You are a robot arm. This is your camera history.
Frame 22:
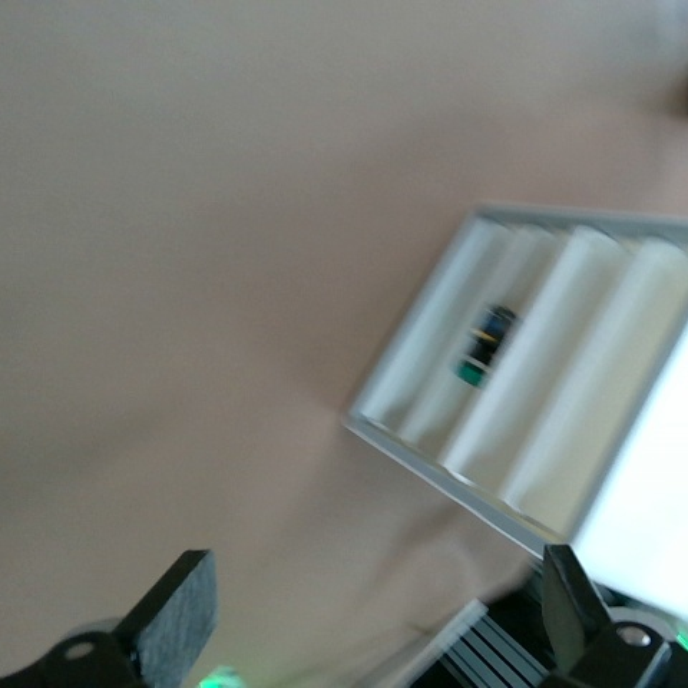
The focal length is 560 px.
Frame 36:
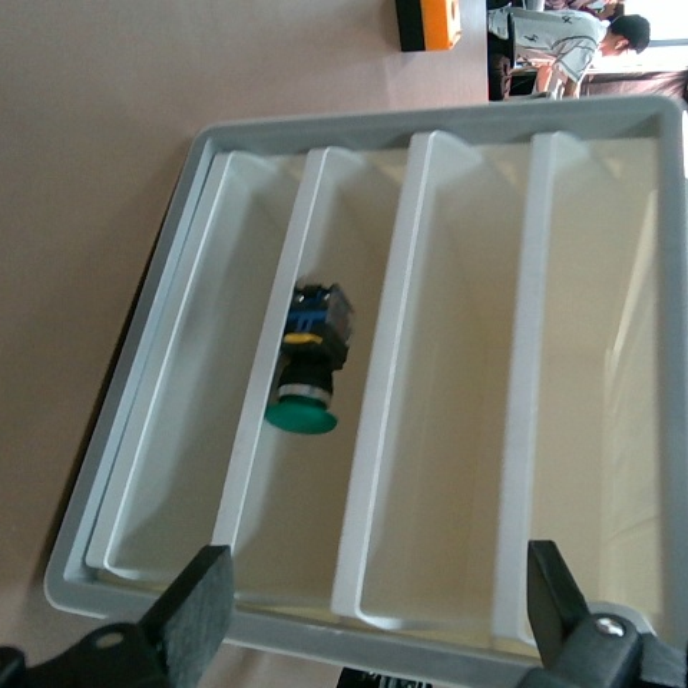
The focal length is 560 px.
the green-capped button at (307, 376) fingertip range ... 0.142 metres
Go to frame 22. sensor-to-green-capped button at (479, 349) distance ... 0.538 metres
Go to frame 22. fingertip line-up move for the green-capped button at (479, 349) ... right by 0.070 metres, up by 0.030 metres
